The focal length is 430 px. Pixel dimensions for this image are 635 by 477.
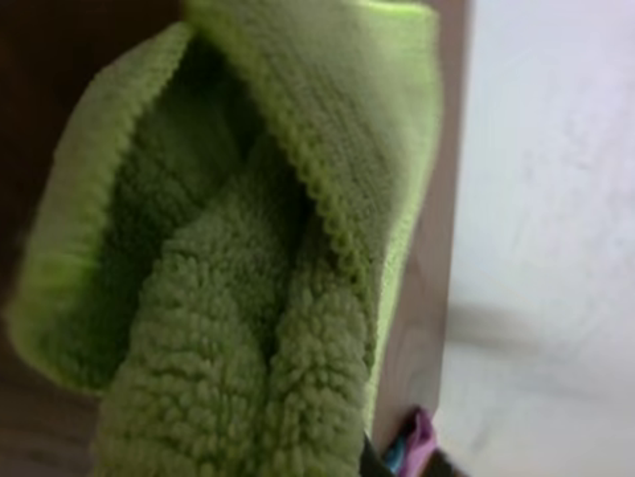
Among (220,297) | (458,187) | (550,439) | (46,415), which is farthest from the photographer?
(550,439)

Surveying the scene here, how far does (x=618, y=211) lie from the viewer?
0.352 meters

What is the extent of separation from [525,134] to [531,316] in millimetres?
292

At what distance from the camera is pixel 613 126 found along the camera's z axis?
0.300 metres

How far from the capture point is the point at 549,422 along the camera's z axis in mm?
828

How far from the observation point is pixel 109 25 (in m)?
0.086

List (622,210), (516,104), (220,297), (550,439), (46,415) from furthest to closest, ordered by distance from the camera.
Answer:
(550,439) > (622,210) > (516,104) > (46,415) > (220,297)

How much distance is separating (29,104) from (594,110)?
0.331m

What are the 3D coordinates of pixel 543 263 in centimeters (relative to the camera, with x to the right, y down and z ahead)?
(22.7, 2.5, 44.9)

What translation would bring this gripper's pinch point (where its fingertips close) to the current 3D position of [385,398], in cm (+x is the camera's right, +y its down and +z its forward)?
(8.5, 14.9, 40.3)

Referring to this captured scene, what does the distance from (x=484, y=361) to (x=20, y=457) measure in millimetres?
751

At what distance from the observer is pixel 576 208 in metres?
0.371

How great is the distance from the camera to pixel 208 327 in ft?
0.209

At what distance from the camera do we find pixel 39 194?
8.6 cm

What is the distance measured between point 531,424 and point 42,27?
104.8 cm

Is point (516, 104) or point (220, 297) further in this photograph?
point (516, 104)

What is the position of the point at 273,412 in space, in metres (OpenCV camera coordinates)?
(-0.006, 0.025, 0.061)

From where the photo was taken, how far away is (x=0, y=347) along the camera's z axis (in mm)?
91

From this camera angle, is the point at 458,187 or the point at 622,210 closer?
the point at 622,210

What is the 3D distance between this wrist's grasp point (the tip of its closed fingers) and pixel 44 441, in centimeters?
7.3

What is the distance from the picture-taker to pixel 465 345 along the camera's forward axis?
0.737 meters

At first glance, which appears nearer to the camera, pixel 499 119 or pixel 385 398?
pixel 499 119

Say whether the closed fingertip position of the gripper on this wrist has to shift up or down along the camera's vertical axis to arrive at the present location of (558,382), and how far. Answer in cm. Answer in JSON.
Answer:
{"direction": "down", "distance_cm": 18.0}

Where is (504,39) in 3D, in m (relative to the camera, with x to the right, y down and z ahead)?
(0.122, -0.131, 0.289)

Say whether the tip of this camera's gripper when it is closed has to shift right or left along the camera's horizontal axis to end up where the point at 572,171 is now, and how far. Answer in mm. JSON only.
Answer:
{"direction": "right", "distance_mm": 204}

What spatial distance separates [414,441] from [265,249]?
0.751 m

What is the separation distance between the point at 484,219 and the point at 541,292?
4.87 inches
